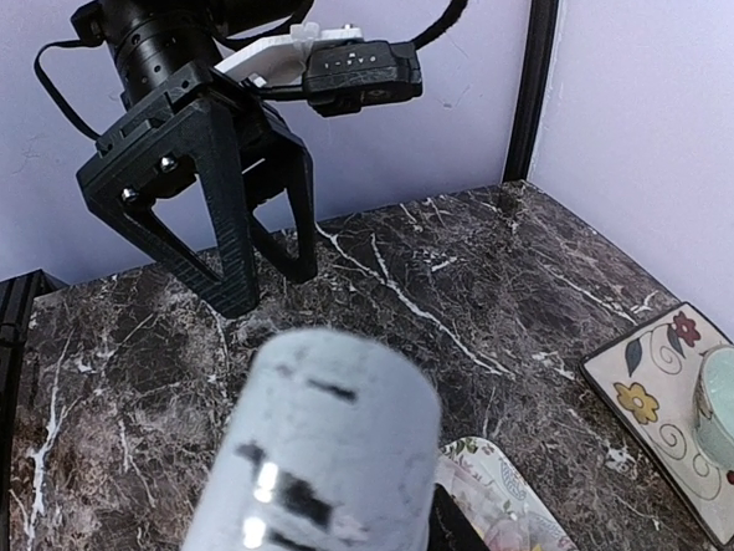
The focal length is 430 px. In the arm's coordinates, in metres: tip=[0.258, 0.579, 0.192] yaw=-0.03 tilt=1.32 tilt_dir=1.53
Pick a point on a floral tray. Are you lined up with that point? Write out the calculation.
Floral tray: pixel (643, 373)
Spot straight below the gripper: (345, 503)
Error right in the picture: about 0.279 m
Error up in the picture: about 0.154 m
Picture right, in the arm's axes = (cos(yaw), sin(yaw)) = (cos(-0.03), sin(-0.03)) = (1.000, -0.030)
Picture up, in the arm's axes = (-sin(yaw), cos(yaw)) = (0.030, 1.000)
Move = error right * picture right + error up * picture up = 0.279 * (1.000, -0.030) + 0.154 * (0.030, 1.000) = (0.284, 0.146) m
New position = tip + move = (0.258, 0.579) + (0.284, 0.146) = (0.542, 0.725) m
Length of the move = sqrt(0.284^2 + 0.146^2) = 0.319 m
Lined up (within 0.02 m)? 0.319 >= 0.02, so no
